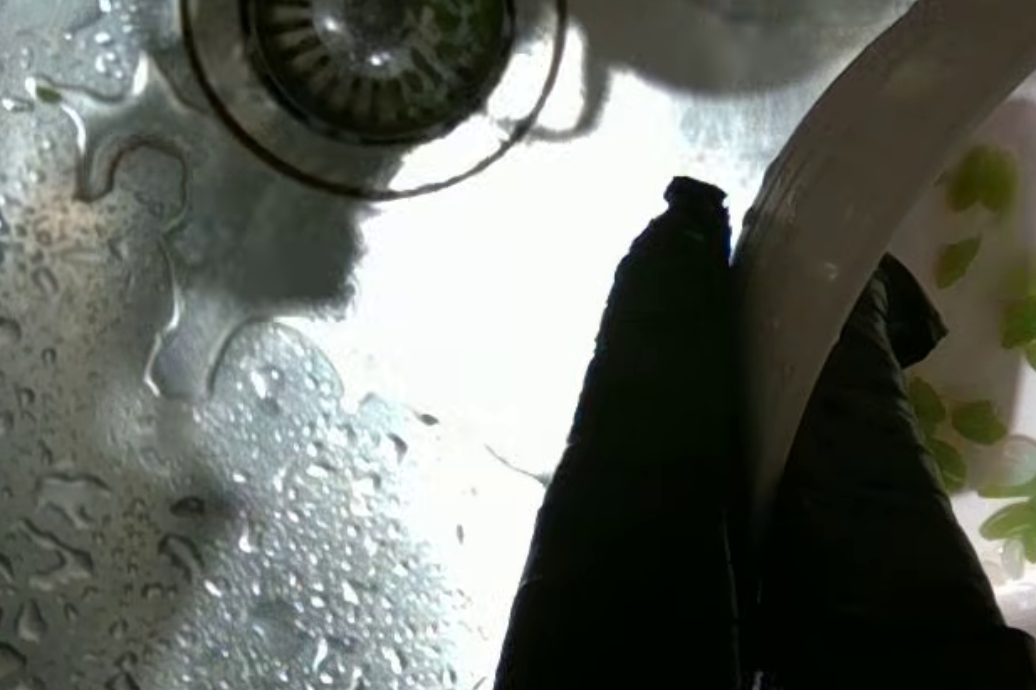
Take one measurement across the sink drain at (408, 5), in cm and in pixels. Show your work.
Real size ~ 11.9 cm
Endpoints: (182, 5), (561, 5)
Size in the image = 561 - 182 = 379 px
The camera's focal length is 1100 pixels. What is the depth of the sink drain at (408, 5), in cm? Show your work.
Depth = focal length * real size / size in the image = 1100 * 11.9 / 379 = 34.5 cm
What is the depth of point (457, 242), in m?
0.382
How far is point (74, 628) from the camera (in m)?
0.401
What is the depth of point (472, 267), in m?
0.387
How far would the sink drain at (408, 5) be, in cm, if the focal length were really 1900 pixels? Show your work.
Depth = focal length * real size / size in the image = 1900 * 11.9 / 379 = 59.7 cm
